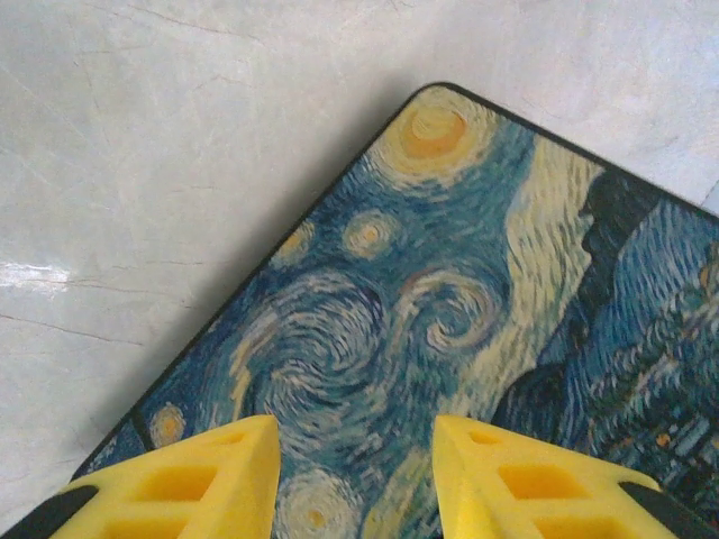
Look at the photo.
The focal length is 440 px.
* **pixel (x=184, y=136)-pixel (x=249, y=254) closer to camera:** Pixel (x=184, y=136)
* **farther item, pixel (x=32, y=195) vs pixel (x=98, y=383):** Pixel (x=98, y=383)
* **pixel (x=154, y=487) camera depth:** 3 inches
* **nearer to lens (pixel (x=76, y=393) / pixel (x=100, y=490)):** Pixel (x=100, y=490)
